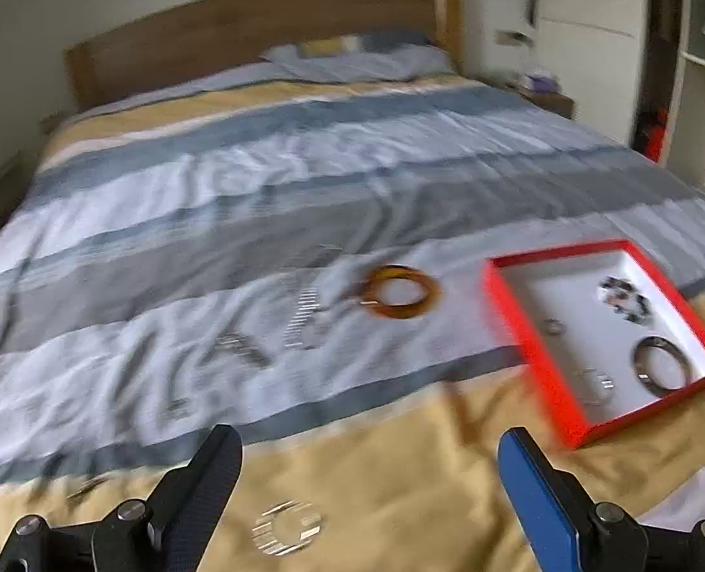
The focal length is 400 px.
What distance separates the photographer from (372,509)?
0.236 metres

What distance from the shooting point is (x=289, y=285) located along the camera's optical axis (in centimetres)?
43.4

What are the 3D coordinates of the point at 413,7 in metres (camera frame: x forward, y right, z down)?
(1.519, 0.269, -1.338)

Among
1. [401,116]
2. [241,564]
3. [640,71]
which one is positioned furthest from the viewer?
[640,71]

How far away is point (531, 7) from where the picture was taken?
5.281ft

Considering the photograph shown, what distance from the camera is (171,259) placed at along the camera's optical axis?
1.660 feet

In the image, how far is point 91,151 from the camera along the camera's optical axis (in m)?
1.058

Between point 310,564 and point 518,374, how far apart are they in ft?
0.753

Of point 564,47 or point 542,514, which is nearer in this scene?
point 542,514

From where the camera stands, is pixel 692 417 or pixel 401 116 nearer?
pixel 692 417

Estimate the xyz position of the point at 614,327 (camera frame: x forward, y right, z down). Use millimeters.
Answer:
(347, 274, 38)

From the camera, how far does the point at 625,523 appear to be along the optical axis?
0.055 m

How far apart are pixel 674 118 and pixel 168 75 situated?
2.175 m

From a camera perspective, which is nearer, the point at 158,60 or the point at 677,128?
the point at 677,128

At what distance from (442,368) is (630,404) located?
0.601 feet

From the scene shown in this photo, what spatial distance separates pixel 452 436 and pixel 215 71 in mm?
1786

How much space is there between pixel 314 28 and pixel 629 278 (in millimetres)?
1678

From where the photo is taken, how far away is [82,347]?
15.10 inches

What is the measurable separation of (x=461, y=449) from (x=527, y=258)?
23.0cm

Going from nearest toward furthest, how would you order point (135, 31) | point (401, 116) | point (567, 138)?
1. point (567, 138)
2. point (401, 116)
3. point (135, 31)

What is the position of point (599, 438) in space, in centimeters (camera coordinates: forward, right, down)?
(25.5, 19.9, 11.9)

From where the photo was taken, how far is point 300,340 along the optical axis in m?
0.370

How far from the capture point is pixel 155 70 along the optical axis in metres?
1.431
